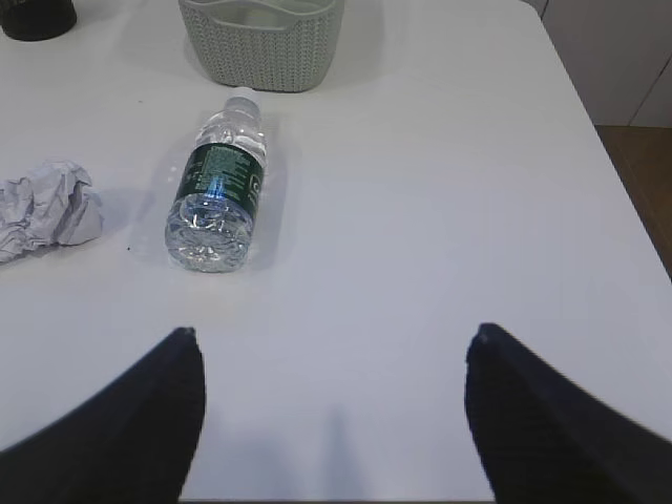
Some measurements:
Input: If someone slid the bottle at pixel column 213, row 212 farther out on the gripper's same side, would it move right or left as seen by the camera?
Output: left
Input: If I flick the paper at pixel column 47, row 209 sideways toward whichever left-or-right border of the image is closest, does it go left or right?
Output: left
